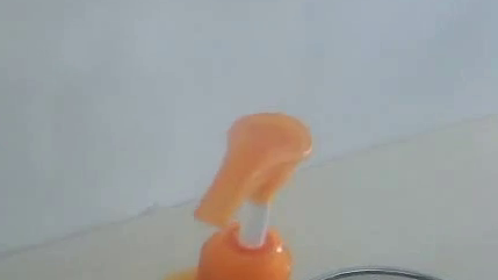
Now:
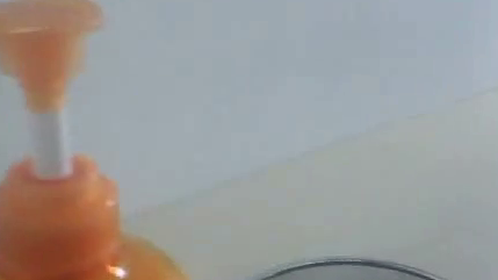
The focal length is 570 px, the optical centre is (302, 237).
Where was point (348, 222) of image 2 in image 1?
[403, 228]
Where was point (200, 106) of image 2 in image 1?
[278, 107]
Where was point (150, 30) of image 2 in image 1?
[243, 39]
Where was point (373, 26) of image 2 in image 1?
[449, 37]
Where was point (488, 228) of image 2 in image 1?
out of view
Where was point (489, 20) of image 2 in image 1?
out of view
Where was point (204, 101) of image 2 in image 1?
[283, 103]
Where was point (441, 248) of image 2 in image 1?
[488, 264]
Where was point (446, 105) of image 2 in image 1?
out of view
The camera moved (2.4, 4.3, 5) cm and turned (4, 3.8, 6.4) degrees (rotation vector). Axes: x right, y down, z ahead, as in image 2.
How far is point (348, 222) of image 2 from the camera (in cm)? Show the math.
Same point in image 1: (403, 228)
Lens distortion: small
Corrected for the turn = (403, 228) rotated by (-4, -3.8, -6.4) degrees = (365, 259)
Shift in y = 259 - 222 = 37 px
Pixels from centre = 259 - 237 = 22 px
Depth = (focal length × move down - pixels from centre × move ahead) / shift = (570 × 4.3 - 22 × 5) / 37 = (2451 - 110) / 37 = 2341 / 37 = 63.3 cm
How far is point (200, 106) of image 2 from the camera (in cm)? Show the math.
Same point in image 1: (278, 107)
Lens distortion: small
Corrected for the turn = (278, 107) rotated by (-4, -3.8, -6.4) degrees = (229, 153)
Shift in y = 153 - 106 = 47 px
Pixels from centre = 153 - 237 = -84 px
Depth = (focal length × move down - pixels from centre × move ahead) / shift = (570 × 4.3 - (-84) × 5) / 47 = (2451 - (-420)) / 47 = 2871 / 47 = 61.1 cm
